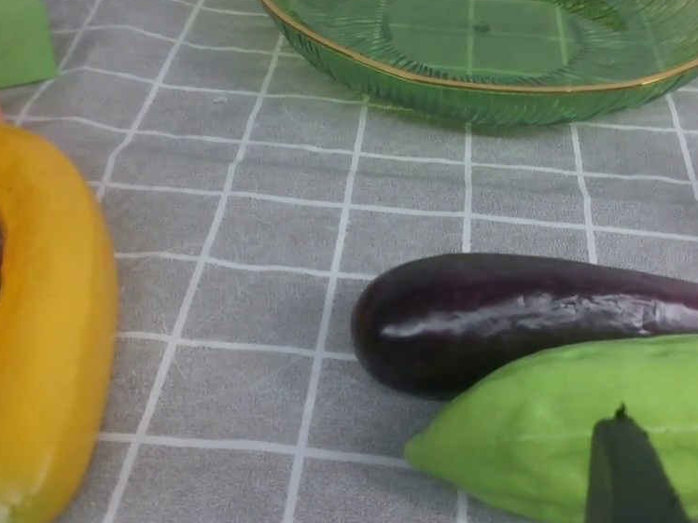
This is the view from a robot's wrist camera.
Compared with pixel (576, 24), is pixel (407, 323) farther from the camera?
No
Which is farther from the spot the photo was taken from, pixel (397, 406) or pixel (416, 249)?
Pixel (416, 249)
